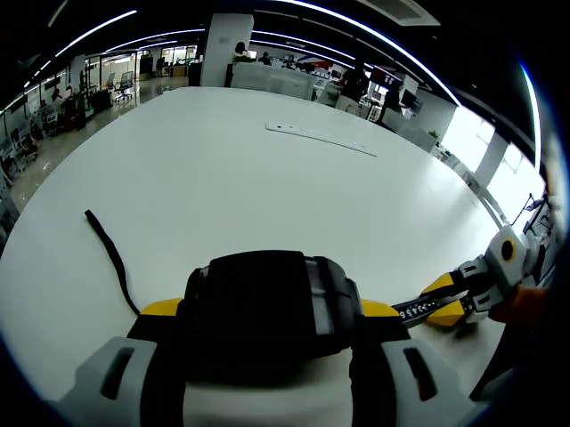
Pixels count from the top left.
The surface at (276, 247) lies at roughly 16.8 cm from the camera.
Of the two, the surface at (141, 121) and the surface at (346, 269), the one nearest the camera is the surface at (346, 269).
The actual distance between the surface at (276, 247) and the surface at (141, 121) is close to 44.2 cm.
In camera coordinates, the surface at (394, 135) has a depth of 87.5 cm.
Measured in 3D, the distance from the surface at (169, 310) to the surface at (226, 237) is 9.0 cm.
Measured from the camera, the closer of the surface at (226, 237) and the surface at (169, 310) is the surface at (169, 310).
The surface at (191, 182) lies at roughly 20.3 cm from the camera.
